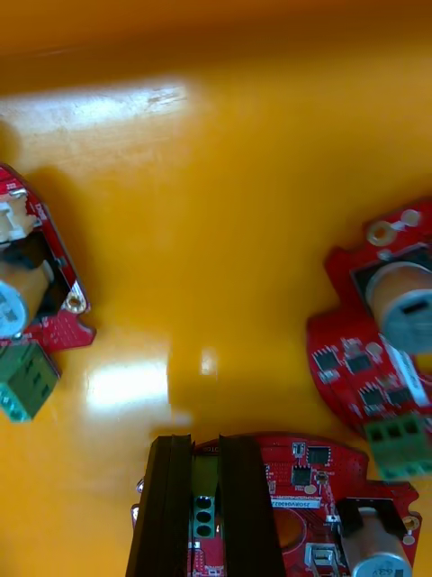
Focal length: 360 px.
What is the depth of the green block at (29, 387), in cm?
9.5
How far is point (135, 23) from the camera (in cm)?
7.3
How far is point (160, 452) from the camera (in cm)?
9.6
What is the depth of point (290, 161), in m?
0.083
